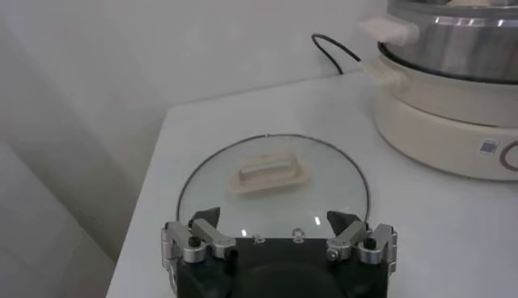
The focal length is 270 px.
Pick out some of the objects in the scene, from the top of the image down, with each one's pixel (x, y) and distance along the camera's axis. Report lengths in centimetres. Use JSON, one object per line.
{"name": "metal steamer pot", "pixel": [443, 58], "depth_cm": 31.1}
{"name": "cream electric cooker", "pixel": [446, 71], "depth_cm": 31.5}
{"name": "glass pot lid", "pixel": [274, 185], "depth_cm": 36.9}

